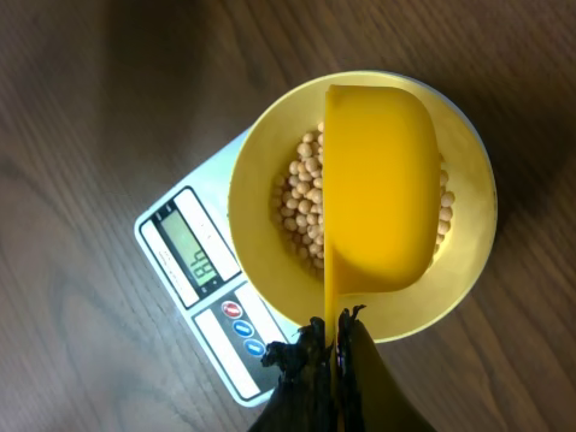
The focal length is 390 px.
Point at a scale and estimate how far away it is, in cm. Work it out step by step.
Pixel: (182, 228)
Edges: (189, 174), (247, 405)
Size in the image = √((247 - 189)² + (405 - 174)²) = 238 px
Actual size ≈ 15.8 cm
Depth = focal length × actual size / size in the image = 390 × 15.8 / 238 = 25.9 cm
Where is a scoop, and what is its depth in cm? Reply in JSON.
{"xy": [375, 202], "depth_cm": 9.6}
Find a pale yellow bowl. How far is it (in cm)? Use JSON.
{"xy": [401, 312], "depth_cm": 18.2}
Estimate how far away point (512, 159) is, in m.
0.233
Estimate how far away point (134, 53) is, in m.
0.281
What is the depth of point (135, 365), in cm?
29.5
